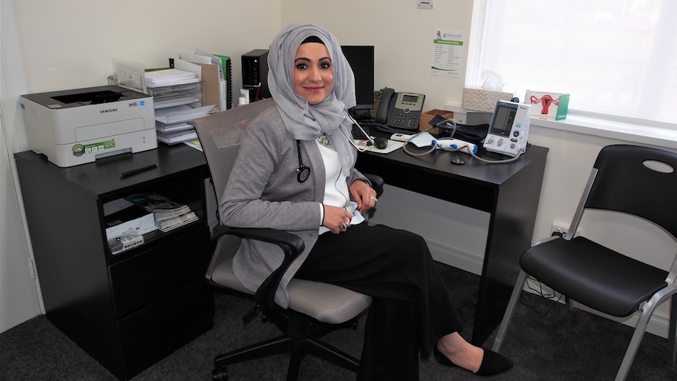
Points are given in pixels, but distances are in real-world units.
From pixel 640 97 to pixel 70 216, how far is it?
2.25m

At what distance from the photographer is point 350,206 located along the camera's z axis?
1.78m

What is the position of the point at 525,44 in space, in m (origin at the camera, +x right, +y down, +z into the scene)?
(0.85, -0.66, 2.27)

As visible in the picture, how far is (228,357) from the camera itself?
1816mm

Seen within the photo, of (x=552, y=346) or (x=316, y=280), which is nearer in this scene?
(x=316, y=280)

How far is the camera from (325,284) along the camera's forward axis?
1564mm

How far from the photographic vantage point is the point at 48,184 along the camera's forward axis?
1776 mm

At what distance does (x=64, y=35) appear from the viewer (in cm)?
197

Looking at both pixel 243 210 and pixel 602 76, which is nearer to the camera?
pixel 243 210

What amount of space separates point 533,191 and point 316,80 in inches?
44.4

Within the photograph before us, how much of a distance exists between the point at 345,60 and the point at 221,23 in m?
1.15

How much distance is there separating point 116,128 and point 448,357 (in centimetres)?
144

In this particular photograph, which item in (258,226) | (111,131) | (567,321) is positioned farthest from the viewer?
(567,321)

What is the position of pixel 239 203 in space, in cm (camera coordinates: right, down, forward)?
(-29, 4, 149)

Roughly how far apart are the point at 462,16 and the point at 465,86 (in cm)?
31

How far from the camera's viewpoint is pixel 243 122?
1714 millimetres

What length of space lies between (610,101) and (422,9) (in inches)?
37.1

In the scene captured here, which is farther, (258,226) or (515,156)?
(515,156)

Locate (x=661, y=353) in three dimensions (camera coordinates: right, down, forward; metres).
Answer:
(1.32, 0.66, 2.04)

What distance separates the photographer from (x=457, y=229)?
8.59ft

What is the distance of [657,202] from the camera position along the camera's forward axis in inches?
72.5

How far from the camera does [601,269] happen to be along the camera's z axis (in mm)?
1792

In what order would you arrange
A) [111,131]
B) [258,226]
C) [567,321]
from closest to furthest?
[258,226] → [111,131] → [567,321]
